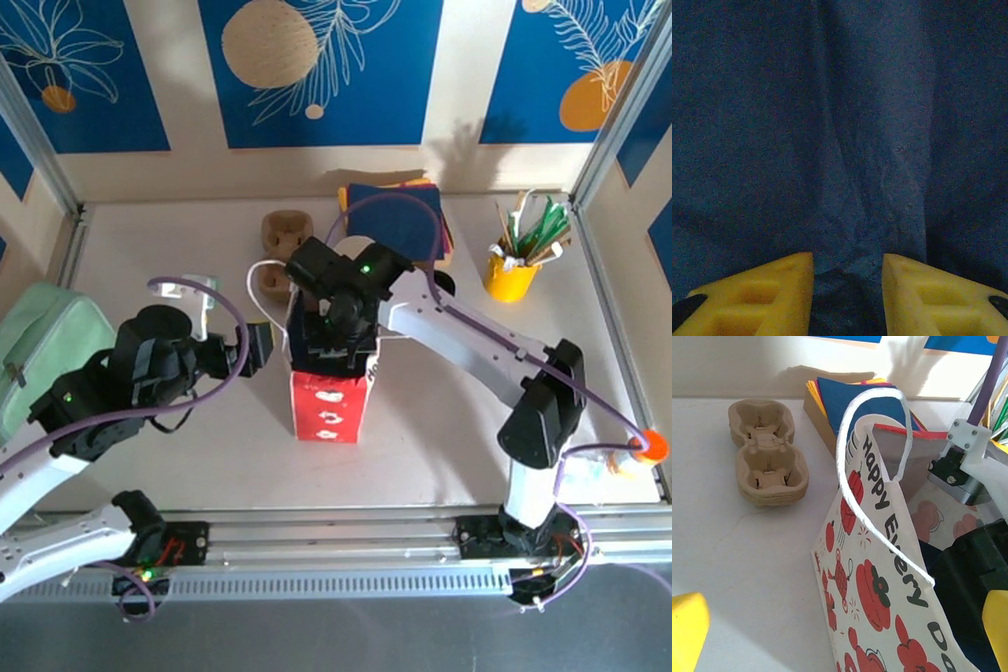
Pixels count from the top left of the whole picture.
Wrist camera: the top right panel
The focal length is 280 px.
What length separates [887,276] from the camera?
0.083 m

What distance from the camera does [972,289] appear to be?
0.067 m

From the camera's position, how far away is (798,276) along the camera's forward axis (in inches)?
2.91

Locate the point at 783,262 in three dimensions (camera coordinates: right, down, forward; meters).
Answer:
(-0.017, 0.028, 0.082)

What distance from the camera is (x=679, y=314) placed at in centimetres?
5.7

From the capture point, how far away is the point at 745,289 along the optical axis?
2.79 inches

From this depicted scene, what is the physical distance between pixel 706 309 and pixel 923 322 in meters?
0.046

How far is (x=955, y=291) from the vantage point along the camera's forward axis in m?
0.069

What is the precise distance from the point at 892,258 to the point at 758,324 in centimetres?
4.3

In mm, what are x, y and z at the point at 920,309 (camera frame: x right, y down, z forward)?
(18, 31, 59)

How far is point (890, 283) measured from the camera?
0.080 m

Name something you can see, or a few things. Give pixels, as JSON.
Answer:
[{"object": "dark blue sheet", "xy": [846, 127]}]

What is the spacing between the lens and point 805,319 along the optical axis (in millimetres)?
78
